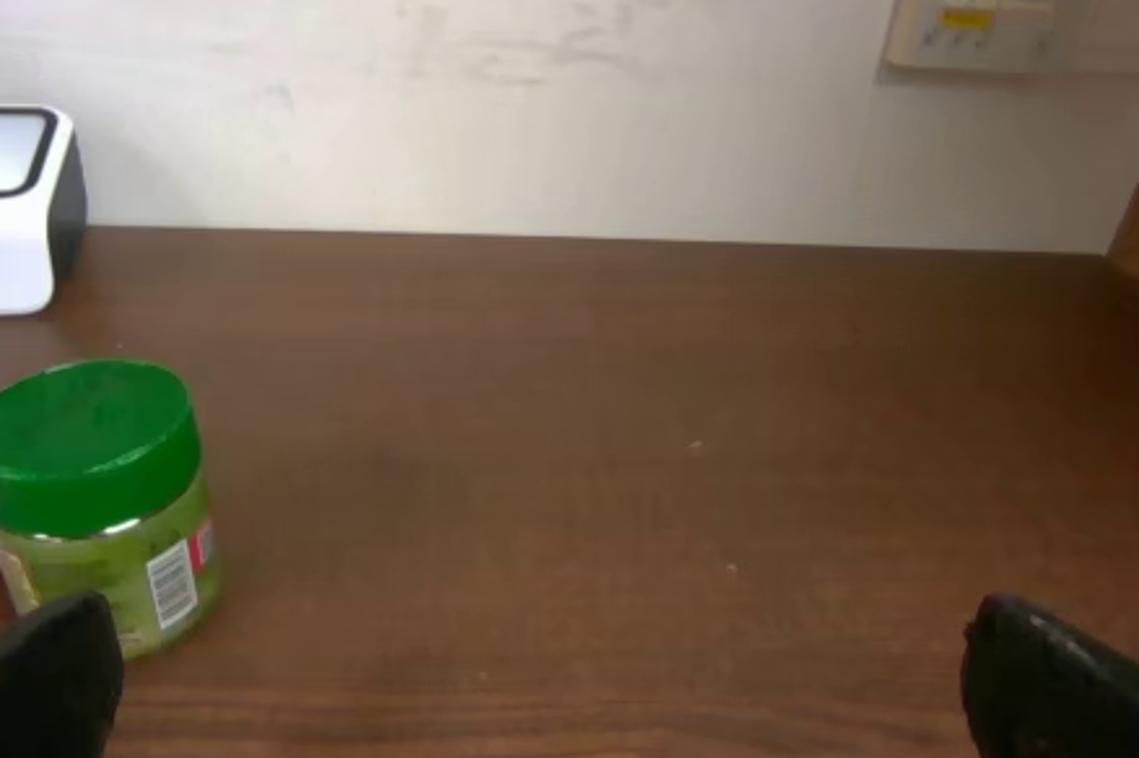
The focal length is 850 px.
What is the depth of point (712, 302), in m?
0.567
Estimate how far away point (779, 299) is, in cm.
58.0
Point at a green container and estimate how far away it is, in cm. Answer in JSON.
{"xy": [86, 471], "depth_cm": 24.4}
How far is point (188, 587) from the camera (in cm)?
28.1
